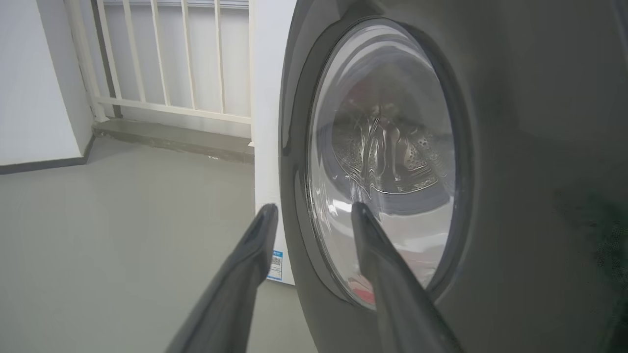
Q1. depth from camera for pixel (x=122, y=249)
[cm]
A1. About 71.0 cm.

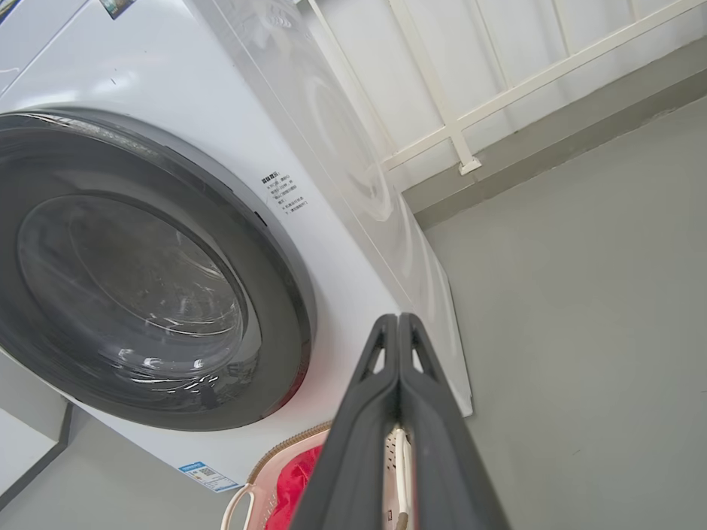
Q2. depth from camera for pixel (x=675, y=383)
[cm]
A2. About 44.4 cm.

